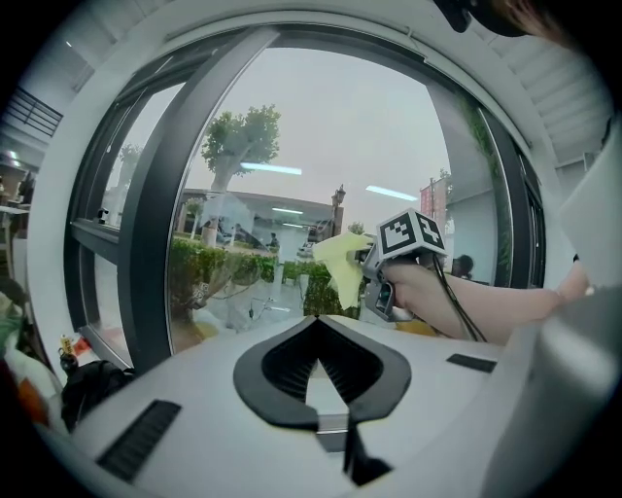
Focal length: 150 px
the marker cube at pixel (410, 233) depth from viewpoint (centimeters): 17.2
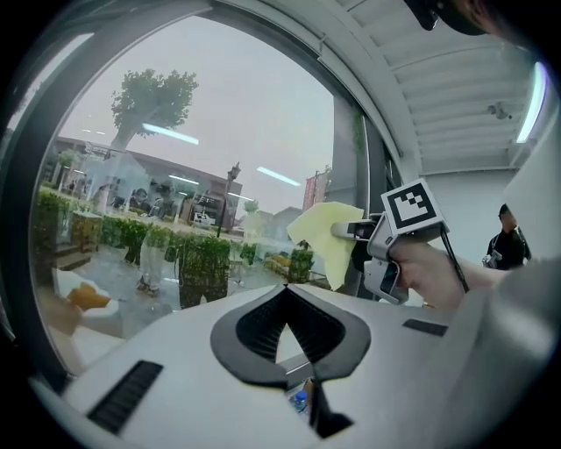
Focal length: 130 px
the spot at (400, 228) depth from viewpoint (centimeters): 14.0
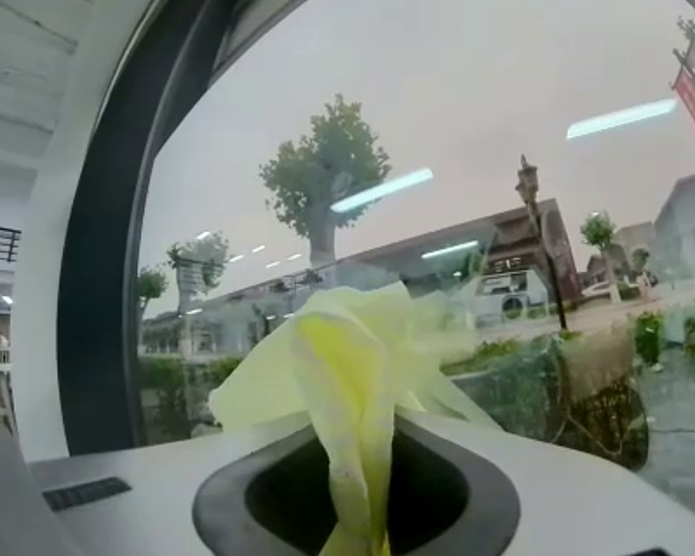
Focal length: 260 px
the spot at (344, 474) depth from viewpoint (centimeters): 9.0
